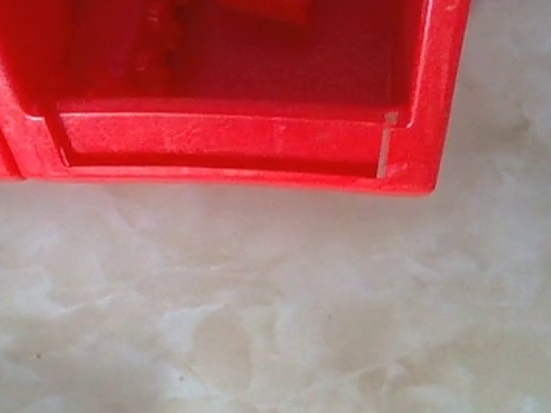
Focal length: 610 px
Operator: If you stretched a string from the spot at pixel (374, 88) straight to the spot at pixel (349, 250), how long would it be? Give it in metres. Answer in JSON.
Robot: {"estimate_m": 0.054}
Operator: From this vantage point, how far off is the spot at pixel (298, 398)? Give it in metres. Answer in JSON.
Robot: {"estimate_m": 0.195}
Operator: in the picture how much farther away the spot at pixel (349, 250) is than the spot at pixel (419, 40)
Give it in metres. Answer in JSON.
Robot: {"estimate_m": 0.062}
